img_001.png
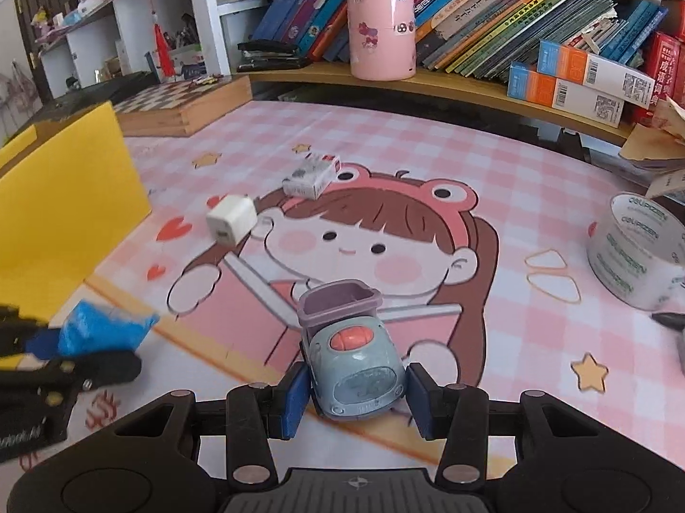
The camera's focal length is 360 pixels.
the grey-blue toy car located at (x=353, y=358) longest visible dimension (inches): 2.1
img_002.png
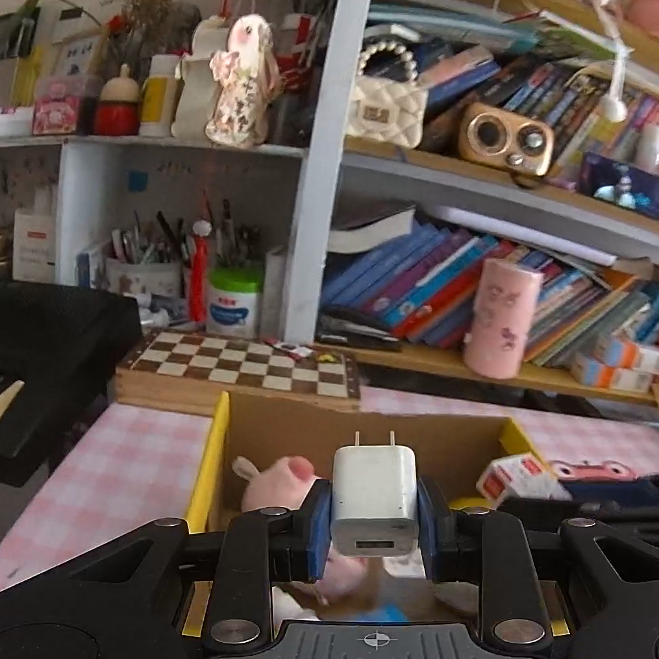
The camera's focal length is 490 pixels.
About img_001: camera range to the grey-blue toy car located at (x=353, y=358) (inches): 4.5
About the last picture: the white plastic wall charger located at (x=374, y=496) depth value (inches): 4.9
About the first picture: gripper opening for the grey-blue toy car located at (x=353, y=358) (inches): 1.3
